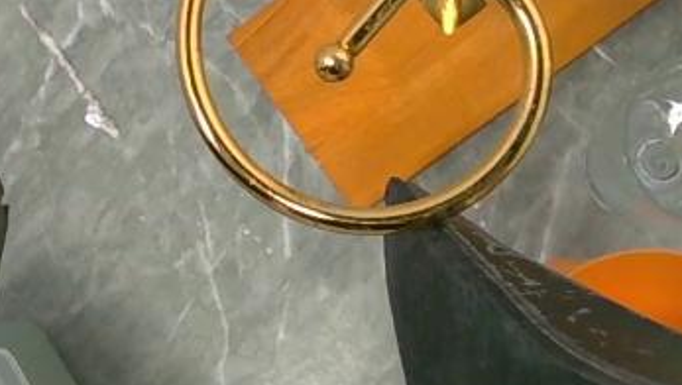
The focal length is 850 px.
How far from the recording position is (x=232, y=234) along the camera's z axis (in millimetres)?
469

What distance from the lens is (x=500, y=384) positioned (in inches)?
3.63

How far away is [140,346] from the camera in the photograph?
469mm

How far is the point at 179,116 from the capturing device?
18.73 inches

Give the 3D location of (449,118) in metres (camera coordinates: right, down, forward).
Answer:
(0.054, -0.039, 0.443)

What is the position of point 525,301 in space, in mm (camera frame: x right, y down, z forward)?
(19, 11, 95)

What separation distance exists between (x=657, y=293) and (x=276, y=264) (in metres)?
0.217

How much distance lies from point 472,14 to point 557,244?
0.124m

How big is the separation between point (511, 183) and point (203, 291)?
174 millimetres

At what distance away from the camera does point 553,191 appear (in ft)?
1.493

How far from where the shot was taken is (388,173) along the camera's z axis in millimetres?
444

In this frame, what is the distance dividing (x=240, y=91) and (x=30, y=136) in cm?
13.0

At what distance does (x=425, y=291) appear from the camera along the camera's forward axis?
122 millimetres

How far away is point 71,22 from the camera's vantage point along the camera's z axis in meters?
0.486

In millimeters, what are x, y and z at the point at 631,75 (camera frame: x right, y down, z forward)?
(148, -61, 455)

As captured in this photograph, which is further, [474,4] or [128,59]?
[128,59]

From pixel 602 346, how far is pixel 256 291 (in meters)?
0.391

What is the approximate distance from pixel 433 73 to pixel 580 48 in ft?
0.240

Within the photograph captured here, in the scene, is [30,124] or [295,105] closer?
[295,105]

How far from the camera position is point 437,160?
45.0 cm

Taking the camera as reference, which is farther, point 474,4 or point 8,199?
point 8,199
